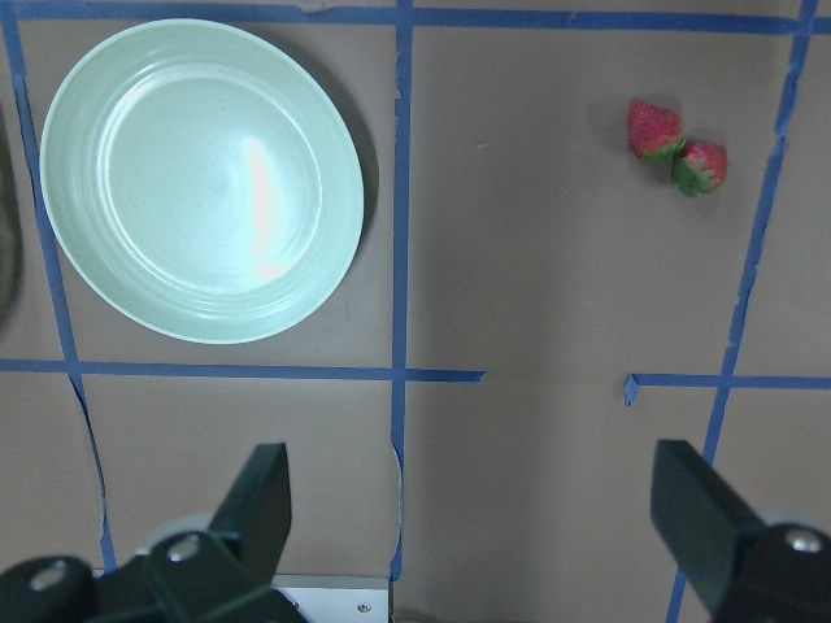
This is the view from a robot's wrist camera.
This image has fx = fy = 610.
- How much does the wrist need to advance for the fingertips to be even with the strawberry @ column 656, row 139?
- 8.9 inches.
- Tell me whether the jaws would still fall short of the pale green plate @ column 200, row 171 once pushed 20 inches along their axis. Return a boolean.
- False
- Whether the pale green plate @ column 200, row 171 is to the gripper's right. Return a boolean.
- False
- Left or right: which way must the jaws travel to line up with the strawberry @ column 656, row 139?
- Right.
